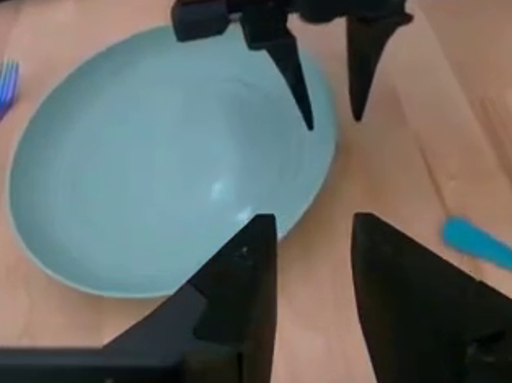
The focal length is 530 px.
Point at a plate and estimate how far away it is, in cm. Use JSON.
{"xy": [168, 149], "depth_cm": 41.5}
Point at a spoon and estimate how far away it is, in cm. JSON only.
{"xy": [465, 237], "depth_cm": 33.0}
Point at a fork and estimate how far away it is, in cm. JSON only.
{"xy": [5, 82], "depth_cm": 49.2}
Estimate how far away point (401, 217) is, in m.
0.35
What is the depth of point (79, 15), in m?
0.54
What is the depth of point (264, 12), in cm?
31.2
